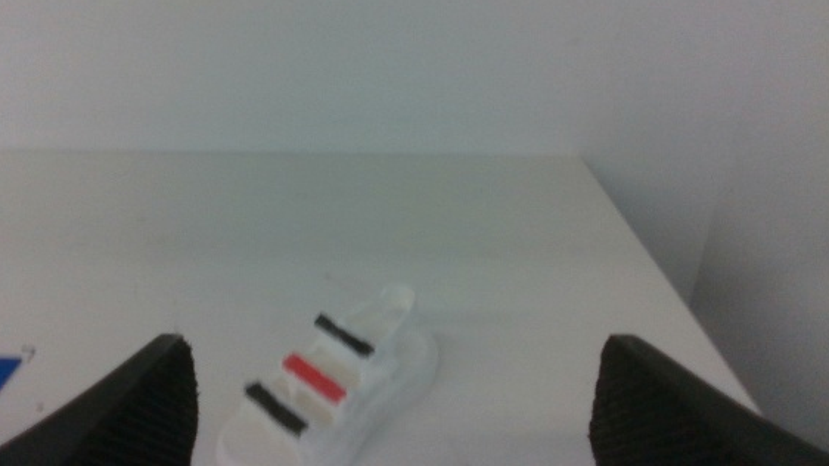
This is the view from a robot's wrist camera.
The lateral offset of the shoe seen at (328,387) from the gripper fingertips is 2.5 cm to the left.
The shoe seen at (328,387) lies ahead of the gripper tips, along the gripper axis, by 16.2 cm.
